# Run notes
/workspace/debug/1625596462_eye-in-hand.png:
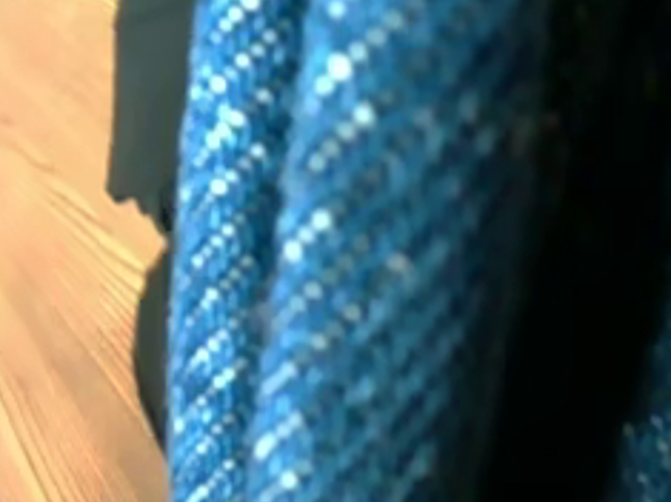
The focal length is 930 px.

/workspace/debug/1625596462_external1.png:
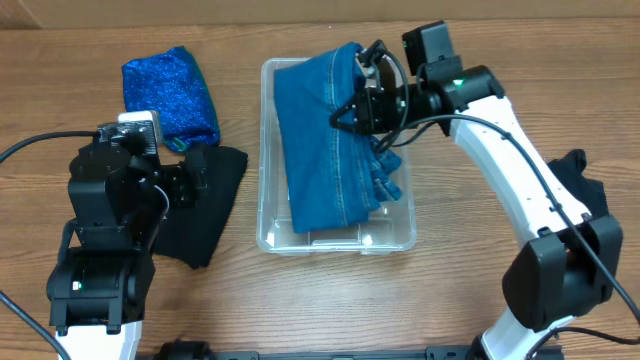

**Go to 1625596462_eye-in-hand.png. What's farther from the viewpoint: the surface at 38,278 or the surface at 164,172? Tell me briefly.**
the surface at 38,278

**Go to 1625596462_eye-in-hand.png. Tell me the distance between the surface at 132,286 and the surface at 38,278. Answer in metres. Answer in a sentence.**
That's roughly 0.148 m.

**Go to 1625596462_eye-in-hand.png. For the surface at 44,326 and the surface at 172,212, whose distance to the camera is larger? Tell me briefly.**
Looks like the surface at 44,326.

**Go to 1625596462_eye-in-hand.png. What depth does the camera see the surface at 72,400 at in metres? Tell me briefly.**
0.649 m from the camera.

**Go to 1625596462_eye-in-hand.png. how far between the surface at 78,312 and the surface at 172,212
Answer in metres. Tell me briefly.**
0.164 m or so.

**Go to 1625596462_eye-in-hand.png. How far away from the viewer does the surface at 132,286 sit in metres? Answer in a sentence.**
I'd estimate 0.600 m.

